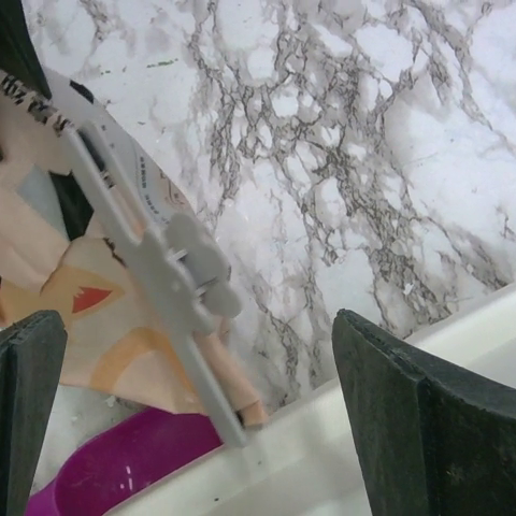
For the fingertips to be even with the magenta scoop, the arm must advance 0.9 inches.
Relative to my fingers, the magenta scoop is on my left.
